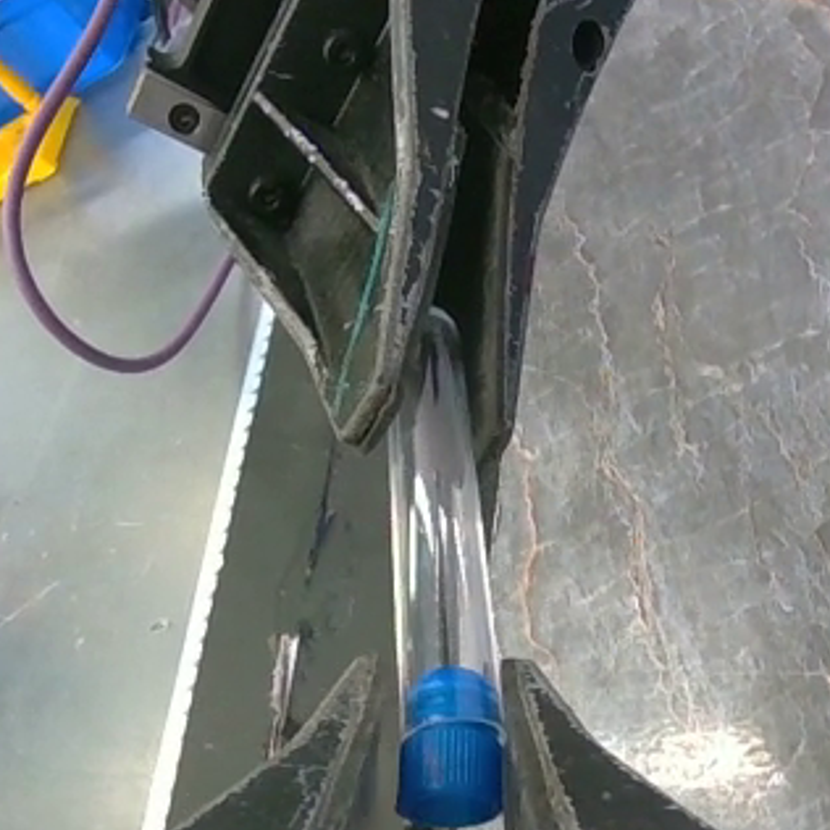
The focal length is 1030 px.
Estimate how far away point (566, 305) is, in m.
0.426
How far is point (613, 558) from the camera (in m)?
0.360
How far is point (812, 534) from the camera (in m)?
0.325
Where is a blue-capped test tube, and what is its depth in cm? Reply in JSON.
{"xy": [445, 623], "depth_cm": 13.3}
